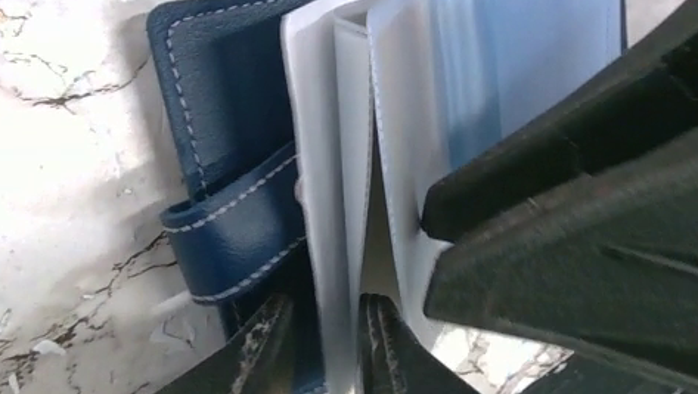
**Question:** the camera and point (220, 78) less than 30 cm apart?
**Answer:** yes

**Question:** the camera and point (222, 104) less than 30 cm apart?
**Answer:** yes

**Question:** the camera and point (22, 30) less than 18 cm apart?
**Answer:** yes

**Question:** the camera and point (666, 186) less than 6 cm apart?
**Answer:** no

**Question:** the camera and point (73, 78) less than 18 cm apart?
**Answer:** yes

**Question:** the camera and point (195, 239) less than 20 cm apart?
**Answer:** yes

